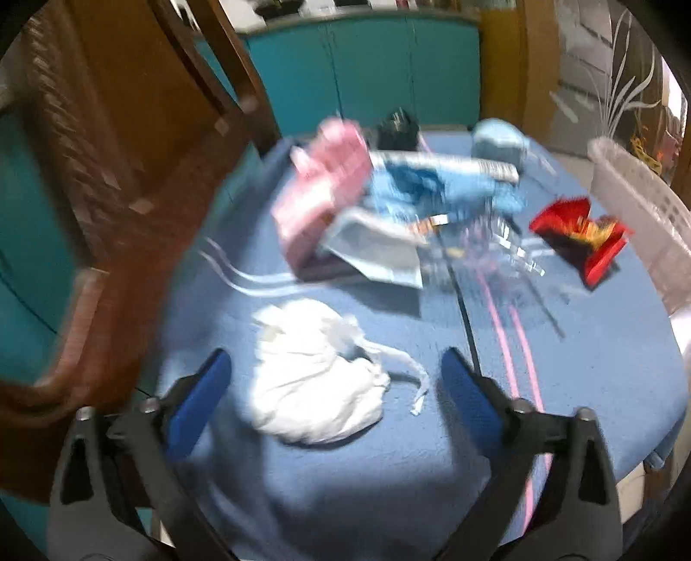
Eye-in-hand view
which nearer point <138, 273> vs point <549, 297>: point <138, 273>
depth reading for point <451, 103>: 1191 millimeters
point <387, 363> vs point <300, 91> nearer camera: point <387, 363>
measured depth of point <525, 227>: 179 millimeters
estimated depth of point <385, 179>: 193 millimeters
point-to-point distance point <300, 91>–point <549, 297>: 1535 millimeters
